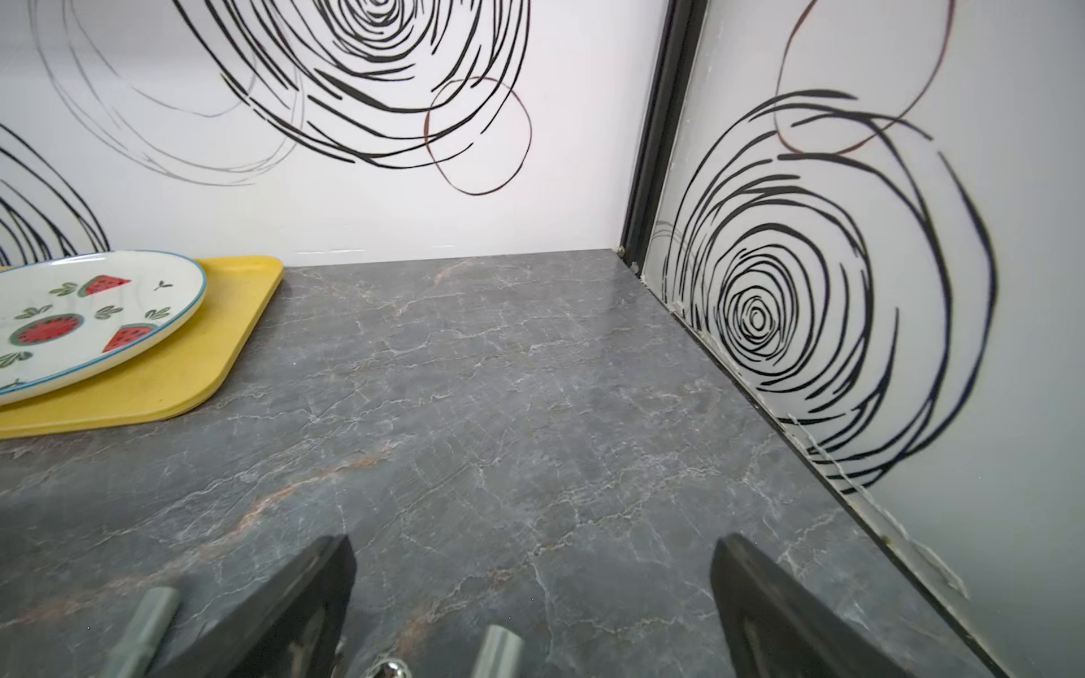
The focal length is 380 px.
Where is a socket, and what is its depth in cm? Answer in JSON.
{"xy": [495, 650], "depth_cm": 15.5}
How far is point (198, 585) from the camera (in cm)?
18.3
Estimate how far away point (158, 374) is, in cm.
28.2
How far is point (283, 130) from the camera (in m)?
0.394
